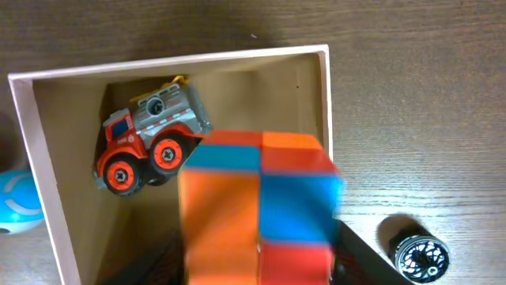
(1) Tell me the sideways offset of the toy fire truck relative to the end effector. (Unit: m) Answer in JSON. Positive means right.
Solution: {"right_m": -0.077}
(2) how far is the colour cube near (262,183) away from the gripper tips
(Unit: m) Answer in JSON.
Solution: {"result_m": 0.033}
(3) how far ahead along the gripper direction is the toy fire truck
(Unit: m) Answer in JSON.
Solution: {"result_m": 0.112}
